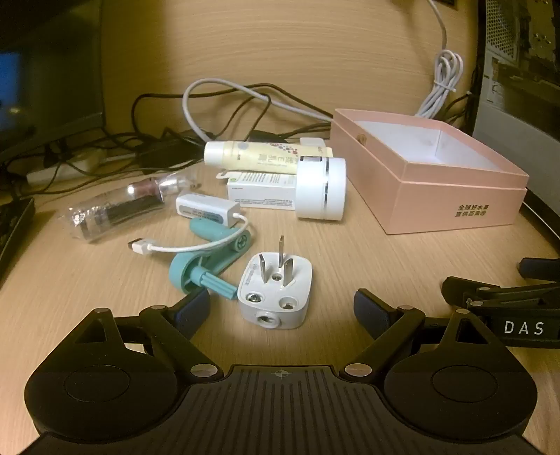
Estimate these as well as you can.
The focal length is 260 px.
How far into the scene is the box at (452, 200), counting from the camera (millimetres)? Somewhere near 192 mm.
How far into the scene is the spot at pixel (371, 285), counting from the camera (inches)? Maybe 6.7 in.
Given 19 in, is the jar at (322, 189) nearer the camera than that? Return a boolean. true
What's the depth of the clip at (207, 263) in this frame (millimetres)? 164 mm from the camera.
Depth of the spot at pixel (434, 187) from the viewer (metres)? I'd estimate 0.183 m.
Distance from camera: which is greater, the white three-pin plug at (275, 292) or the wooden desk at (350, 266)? It's the wooden desk.
